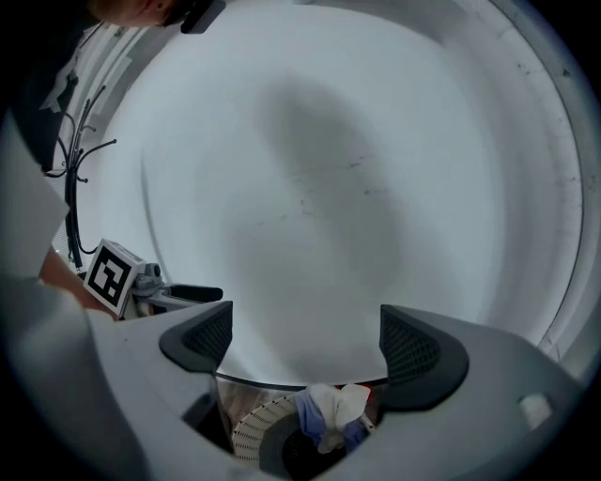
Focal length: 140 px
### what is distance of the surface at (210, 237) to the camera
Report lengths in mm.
435

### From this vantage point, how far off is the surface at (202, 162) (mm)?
389

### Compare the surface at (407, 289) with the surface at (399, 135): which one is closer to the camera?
surface at (399, 135)

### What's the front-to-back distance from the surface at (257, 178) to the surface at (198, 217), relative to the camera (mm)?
56

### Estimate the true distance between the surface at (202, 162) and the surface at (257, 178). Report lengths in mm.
229

